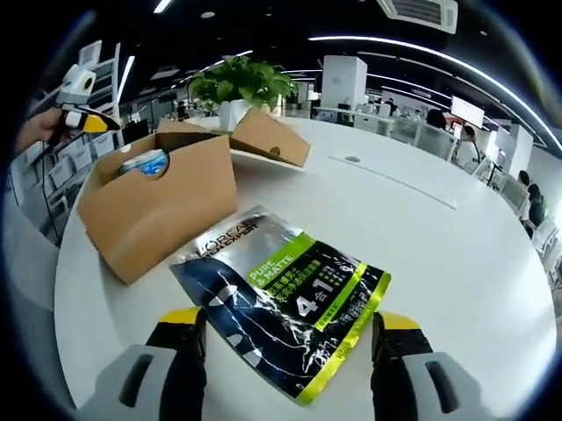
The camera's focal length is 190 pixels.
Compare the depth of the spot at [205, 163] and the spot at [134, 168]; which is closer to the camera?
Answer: the spot at [134, 168]
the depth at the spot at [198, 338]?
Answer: 7.9 cm
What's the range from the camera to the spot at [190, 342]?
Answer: 6.7 cm
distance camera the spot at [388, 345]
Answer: 6.3 cm
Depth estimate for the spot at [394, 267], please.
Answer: 15.1 cm
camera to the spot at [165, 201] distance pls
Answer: 13.1 cm
